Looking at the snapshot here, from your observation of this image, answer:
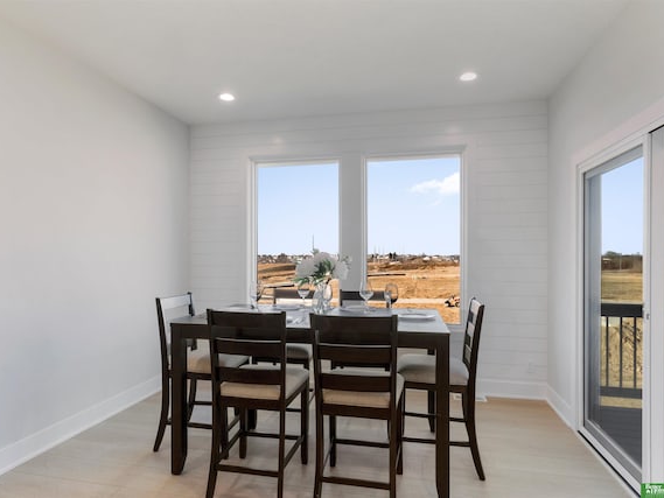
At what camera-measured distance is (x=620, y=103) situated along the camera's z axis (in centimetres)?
256

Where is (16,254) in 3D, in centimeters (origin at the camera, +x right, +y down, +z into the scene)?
(-206, 4, 263)

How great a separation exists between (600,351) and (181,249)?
13.0 ft

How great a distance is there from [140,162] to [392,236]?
2603 mm

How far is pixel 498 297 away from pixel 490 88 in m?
1.96

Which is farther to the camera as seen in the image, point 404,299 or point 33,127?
point 404,299

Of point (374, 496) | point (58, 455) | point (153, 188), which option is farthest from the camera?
point (153, 188)

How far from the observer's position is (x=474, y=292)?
13.4ft

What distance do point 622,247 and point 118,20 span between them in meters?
3.58

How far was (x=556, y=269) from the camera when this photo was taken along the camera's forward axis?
12.2 feet

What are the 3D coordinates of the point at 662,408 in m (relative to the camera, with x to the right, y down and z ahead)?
(1.77, 0.86, 2.23)

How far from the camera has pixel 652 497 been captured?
1253mm

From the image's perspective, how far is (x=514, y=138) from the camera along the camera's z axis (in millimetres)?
4003

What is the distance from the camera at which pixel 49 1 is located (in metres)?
2.41

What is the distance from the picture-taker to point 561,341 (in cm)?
355

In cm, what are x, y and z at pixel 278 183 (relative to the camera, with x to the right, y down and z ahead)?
(-62, -75, 466)

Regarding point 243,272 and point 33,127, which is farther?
point 243,272

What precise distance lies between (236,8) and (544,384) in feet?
13.3

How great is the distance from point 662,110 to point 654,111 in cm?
8

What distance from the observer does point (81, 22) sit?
2.63 metres

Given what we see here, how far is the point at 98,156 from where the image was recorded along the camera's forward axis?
11.0ft

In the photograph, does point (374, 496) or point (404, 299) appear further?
point (404, 299)

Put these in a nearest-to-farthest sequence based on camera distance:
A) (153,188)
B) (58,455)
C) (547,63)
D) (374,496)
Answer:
(374,496), (58,455), (547,63), (153,188)
